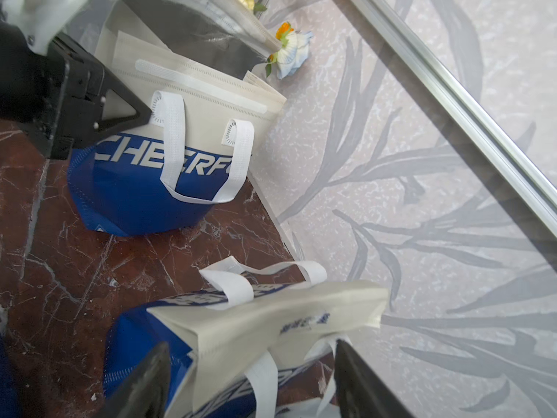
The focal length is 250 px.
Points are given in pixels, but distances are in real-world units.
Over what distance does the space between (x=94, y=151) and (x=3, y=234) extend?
0.19 metres

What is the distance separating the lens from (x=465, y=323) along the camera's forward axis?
451mm

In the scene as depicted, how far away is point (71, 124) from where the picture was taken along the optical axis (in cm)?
15.9

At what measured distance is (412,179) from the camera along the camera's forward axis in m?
0.46

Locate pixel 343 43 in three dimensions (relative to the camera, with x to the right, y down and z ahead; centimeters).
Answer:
(11.9, -28.9, 48.3)

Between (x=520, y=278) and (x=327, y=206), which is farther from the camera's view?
(x=327, y=206)

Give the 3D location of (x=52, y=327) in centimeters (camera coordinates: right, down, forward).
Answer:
(-26.4, 12.8, 25.9)

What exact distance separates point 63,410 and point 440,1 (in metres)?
0.69

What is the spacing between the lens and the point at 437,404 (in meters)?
0.50

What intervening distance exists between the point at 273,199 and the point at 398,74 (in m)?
0.35

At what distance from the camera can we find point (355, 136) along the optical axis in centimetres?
50.1

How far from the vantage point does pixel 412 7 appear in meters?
0.42

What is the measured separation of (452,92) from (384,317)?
38.8 centimetres

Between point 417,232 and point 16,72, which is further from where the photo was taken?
point 417,232

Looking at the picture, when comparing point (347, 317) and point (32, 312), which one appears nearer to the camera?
point (347, 317)

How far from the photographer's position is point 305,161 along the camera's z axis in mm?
573

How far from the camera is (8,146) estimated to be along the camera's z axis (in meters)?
0.32

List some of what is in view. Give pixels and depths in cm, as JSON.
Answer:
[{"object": "back-middle bag", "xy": [288, 323], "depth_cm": 17.2}]
